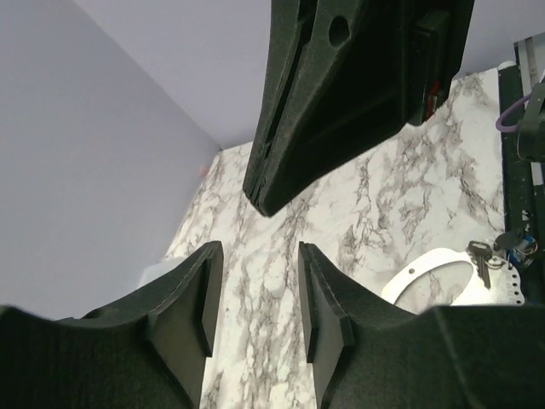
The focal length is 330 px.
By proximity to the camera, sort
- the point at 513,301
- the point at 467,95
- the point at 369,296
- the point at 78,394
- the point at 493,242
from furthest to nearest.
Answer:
the point at 467,95 → the point at 493,242 → the point at 513,301 → the point at 369,296 → the point at 78,394

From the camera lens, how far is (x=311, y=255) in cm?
12.3

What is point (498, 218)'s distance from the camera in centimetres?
41.0

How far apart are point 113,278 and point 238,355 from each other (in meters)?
0.378

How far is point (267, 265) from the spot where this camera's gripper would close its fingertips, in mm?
457

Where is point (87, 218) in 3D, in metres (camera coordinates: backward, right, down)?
(-0.703, -0.399, 0.021)

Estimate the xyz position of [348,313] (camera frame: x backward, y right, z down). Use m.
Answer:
(-0.073, 0.016, 0.023)

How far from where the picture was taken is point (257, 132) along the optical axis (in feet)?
0.486

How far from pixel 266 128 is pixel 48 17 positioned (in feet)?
2.586

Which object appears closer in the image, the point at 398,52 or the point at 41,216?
the point at 398,52

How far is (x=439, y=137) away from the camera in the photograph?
53.6cm

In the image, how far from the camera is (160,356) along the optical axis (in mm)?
66

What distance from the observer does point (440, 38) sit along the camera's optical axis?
12.3 centimetres

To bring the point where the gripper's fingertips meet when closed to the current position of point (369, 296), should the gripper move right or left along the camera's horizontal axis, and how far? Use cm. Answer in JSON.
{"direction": "right", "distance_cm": 3.1}

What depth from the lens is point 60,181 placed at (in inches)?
26.31

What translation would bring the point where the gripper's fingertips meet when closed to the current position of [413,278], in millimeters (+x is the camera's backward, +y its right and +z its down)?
(-280, 185, 71)

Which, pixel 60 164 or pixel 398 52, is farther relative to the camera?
pixel 60 164

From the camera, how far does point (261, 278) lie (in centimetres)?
59.0

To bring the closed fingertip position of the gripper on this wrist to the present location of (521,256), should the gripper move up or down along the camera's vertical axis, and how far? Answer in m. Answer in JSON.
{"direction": "down", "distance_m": 0.036}

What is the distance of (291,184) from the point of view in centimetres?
15.4

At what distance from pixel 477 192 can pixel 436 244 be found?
0.093 meters

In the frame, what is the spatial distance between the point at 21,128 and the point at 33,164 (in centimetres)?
7.0

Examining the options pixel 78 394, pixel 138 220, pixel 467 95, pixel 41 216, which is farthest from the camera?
pixel 138 220

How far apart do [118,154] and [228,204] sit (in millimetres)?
278

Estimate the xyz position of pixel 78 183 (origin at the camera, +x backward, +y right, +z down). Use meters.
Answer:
(-0.695, -0.413, -0.052)

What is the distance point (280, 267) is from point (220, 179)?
39.3 cm

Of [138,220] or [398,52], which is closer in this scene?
[398,52]
